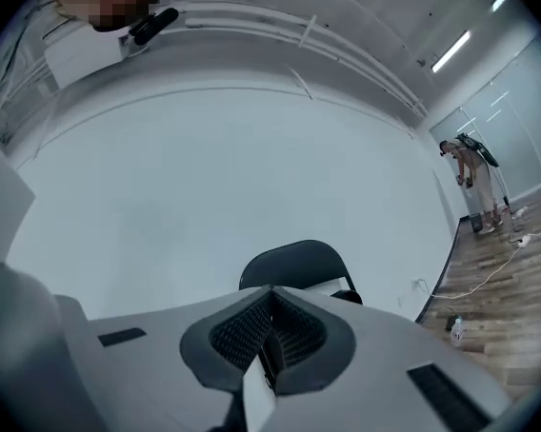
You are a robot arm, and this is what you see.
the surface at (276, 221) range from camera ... 605 mm
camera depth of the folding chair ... 532 mm
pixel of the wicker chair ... not in this picture
